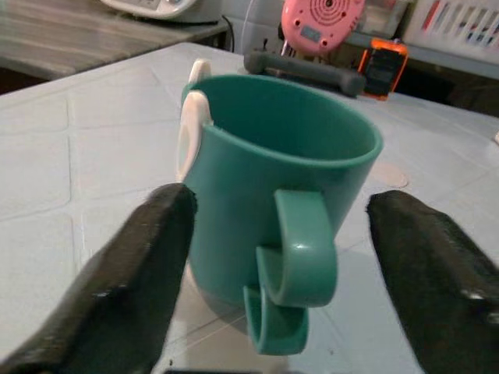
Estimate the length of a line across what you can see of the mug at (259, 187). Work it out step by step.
Real size ≈ 11.2 cm
Endpoints: (222, 299), (294, 83)
Size in pixels = sqrt((294 - 222)^2 + (299 - 83)^2) = 228 px
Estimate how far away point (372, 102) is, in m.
0.541
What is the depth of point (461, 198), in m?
0.313
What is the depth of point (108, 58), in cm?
46.4
